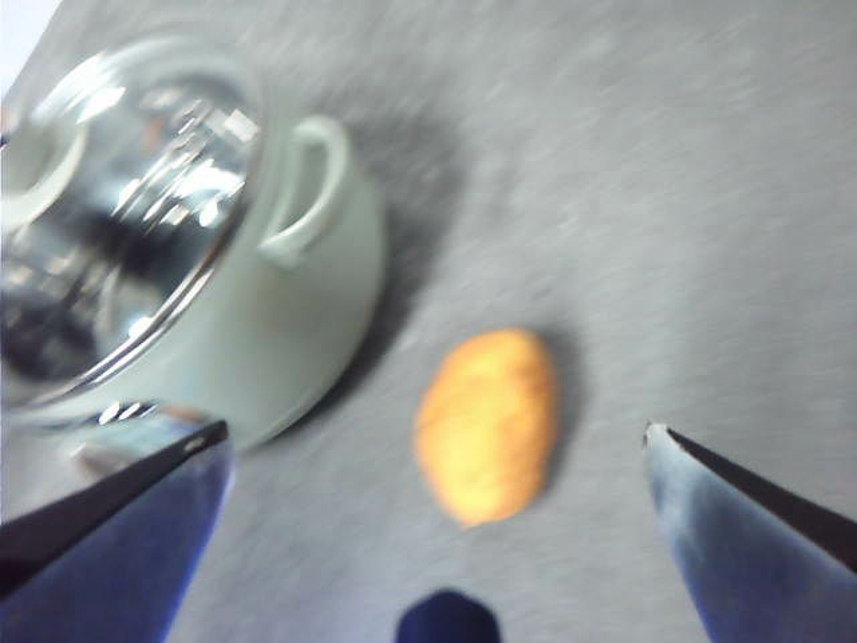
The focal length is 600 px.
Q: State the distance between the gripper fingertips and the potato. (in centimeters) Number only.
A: 14.3
